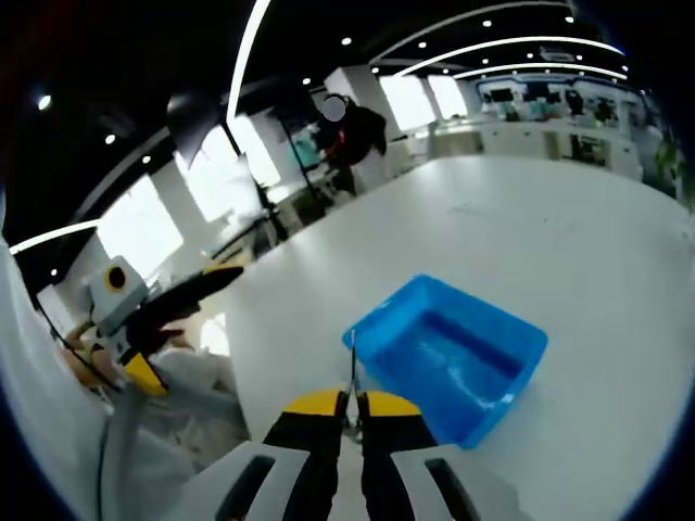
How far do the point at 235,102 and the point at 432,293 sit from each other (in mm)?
3838

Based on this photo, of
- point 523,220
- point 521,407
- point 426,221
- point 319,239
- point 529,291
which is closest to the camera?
point 521,407

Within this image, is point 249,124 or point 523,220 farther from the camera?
point 249,124

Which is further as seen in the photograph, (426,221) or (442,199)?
(442,199)

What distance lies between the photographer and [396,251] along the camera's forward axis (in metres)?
0.440

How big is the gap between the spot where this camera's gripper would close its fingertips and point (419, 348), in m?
0.143

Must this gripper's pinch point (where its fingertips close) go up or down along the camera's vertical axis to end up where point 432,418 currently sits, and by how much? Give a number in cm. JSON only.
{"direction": "down", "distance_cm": 7.0}

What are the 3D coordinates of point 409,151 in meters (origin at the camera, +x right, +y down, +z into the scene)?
(0.832, -1.761, 2.798)

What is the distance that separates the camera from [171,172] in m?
2.691

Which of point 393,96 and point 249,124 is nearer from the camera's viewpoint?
point 249,124

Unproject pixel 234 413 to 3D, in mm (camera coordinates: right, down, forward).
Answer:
(-162, 189, 250)

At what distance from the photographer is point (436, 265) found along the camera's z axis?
0.360 meters

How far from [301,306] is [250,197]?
571 mm

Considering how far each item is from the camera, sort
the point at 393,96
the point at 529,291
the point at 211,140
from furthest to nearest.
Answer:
the point at 393,96 > the point at 211,140 > the point at 529,291

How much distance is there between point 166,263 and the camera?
3122 mm

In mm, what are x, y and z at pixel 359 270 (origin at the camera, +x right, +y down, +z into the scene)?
(18, -12, 436)

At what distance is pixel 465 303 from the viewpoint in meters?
0.218

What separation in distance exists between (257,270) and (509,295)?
641mm

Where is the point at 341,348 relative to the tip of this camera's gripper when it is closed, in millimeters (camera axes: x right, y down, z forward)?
(-16, 34, 171)

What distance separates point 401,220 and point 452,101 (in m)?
5.834

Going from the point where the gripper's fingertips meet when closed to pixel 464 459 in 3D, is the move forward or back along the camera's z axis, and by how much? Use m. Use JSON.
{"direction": "back", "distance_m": 0.079}

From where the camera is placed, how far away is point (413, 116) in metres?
3.778

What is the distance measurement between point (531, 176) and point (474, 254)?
1.568ft

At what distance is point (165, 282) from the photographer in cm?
321.1

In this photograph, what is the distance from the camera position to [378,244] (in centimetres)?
49.3

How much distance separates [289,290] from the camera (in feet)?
1.582

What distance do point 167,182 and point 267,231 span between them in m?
2.572
